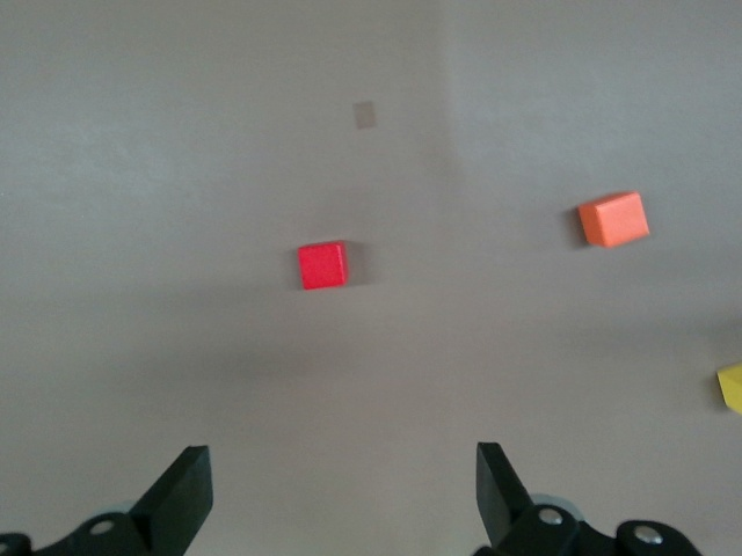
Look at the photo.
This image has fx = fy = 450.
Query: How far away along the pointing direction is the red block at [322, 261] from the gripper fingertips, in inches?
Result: 13.8 in.
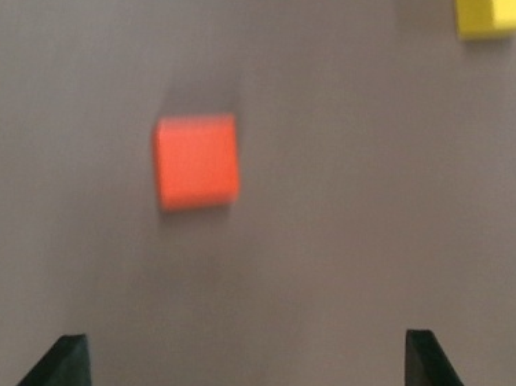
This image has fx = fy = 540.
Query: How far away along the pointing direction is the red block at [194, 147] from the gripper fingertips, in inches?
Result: 7.0 in.
